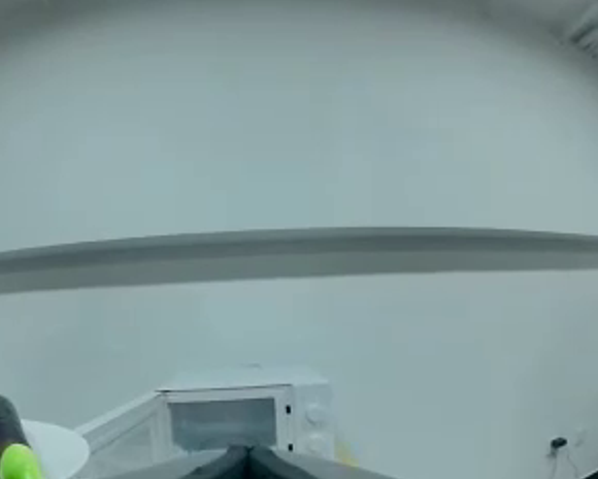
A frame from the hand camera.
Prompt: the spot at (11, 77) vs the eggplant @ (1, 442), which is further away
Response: the spot at (11, 77)

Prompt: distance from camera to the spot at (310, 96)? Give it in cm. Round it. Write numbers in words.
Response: one hundred thirty-one centimetres

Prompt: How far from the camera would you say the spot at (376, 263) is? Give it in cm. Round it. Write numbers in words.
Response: one hundred thirty-three centimetres

